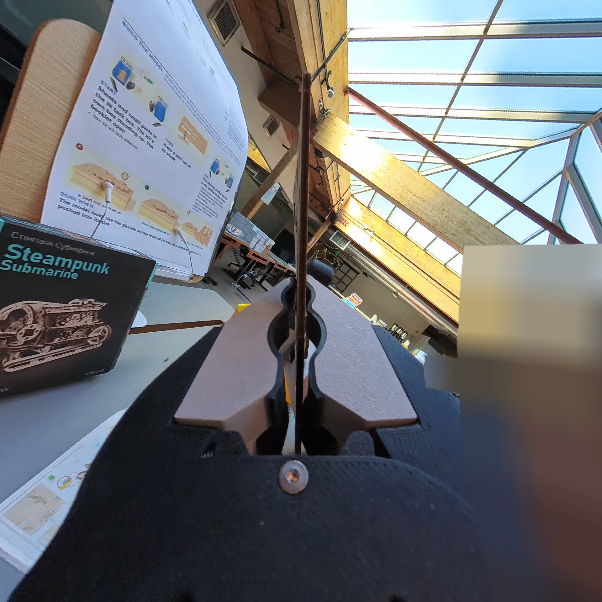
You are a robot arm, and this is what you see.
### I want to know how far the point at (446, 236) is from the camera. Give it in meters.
4.21 meters.

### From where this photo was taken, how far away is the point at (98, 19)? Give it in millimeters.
2596 millimeters.

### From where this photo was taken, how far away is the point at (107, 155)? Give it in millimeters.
296 millimeters.

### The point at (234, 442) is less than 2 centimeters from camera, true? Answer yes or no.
No.

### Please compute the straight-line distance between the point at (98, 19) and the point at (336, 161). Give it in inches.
136 inches.

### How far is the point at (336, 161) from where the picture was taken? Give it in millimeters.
4672 millimeters.

